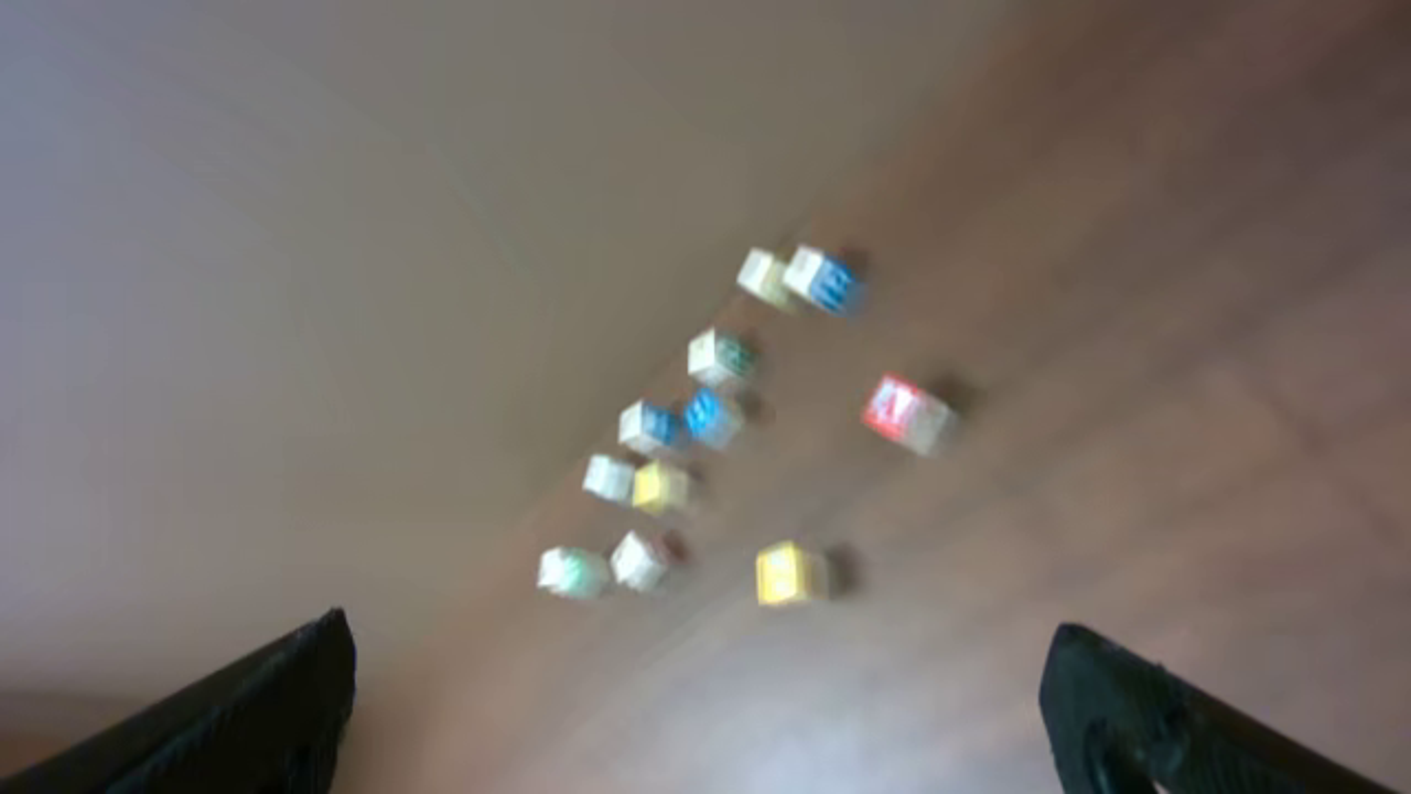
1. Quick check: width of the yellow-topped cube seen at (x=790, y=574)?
~0.040 metres.
